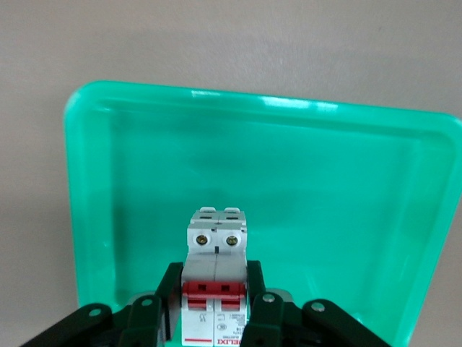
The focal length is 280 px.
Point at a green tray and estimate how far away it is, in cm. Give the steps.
Position in the image: (325, 181)
Opposite edges: (70, 193), (447, 232)
Span in the image = √((447 − 70)² + (232 − 193)²) = 379 px
Real span ≈ 32.2 cm
Depth = focal length × real span / span in the image = 280 × 32.2 / 379 = 23.8 cm
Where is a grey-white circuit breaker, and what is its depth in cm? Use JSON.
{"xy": [216, 241], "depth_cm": 16.4}
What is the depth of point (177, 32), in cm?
22.5
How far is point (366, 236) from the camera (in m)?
0.27
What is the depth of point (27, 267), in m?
0.29
